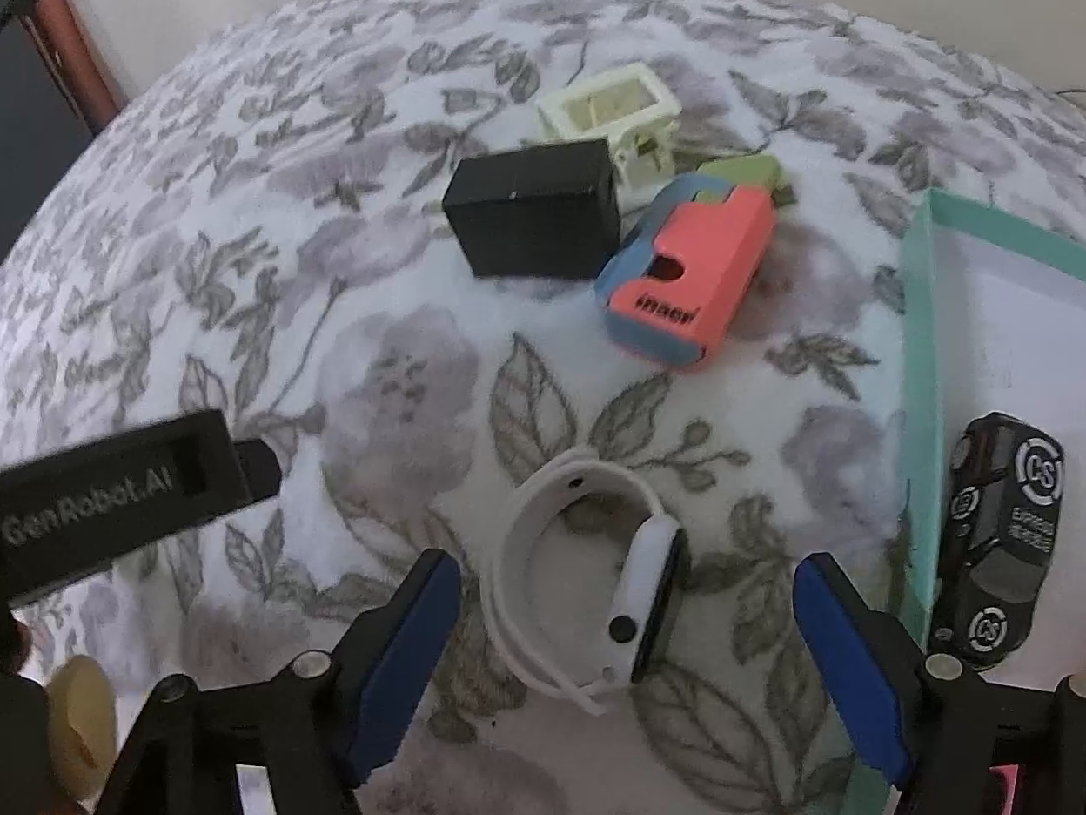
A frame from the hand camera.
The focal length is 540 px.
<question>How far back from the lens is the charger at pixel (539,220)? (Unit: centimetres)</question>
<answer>Roughly 15.5 centimetres.</answer>
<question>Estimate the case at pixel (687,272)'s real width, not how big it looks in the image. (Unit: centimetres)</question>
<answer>Roughly 4.0 centimetres.</answer>
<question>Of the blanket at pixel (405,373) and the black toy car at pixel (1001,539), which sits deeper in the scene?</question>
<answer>The blanket.</answer>
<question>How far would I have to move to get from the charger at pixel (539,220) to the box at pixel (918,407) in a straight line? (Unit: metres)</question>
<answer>Roughly 0.125 metres.</answer>
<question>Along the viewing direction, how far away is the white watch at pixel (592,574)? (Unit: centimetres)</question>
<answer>Roughly 13.8 centimetres.</answer>
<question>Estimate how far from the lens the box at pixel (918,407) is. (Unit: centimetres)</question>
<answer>Roughly 13.7 centimetres.</answer>
